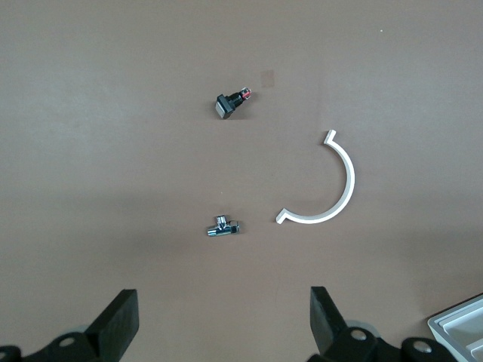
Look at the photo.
Q1. Determine the axial distance between the fingertips and the curved white clip near (336, 209). Give it in centimeters.
A1. 37.0 cm

Q2. Estimate the left/right move needed to align the gripper with the curved white clip near (336, 209). Give it in centimeters.
A2. right by 17.8 cm

